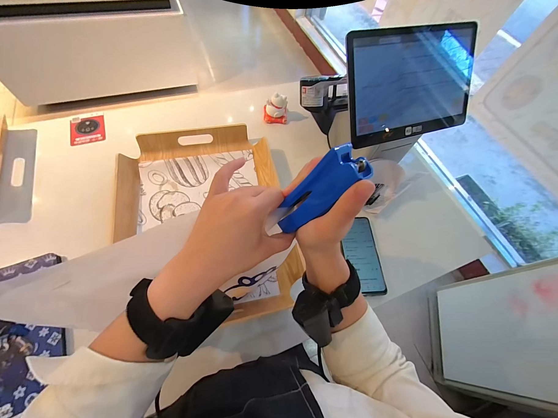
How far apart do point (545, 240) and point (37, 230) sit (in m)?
2.243

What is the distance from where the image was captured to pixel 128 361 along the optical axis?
0.596 ft

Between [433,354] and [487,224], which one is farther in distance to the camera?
[487,224]

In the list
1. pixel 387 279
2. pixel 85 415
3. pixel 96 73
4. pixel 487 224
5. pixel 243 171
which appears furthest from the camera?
pixel 96 73

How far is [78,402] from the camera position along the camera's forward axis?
17.0 cm

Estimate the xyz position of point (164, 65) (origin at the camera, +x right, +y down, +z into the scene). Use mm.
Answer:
(-907, -1138, 1861)

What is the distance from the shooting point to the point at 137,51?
5.742 ft

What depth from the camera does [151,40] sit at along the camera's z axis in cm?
171.6

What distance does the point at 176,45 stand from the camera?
1788mm

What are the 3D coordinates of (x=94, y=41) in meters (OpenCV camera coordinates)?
(-1.259, -1.146, 1.598)

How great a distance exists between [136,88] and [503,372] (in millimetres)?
3058

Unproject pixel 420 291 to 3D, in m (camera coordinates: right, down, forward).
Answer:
(0.812, 0.474, 1.348)

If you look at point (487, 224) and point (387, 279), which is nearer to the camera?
point (387, 279)

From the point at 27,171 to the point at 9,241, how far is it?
0.167 metres

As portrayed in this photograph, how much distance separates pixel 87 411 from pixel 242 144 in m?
0.526

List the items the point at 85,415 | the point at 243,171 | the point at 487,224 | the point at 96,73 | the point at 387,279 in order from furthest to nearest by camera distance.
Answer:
the point at 96,73 > the point at 487,224 > the point at 243,171 > the point at 387,279 > the point at 85,415

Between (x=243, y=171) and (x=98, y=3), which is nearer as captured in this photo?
(x=243, y=171)

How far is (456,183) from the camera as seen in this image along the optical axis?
1.552 m

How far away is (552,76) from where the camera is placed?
947 millimetres

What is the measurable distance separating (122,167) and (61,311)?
37.7 centimetres

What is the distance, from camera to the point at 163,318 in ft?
0.628

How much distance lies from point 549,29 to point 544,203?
1367 mm

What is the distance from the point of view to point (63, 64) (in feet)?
5.360
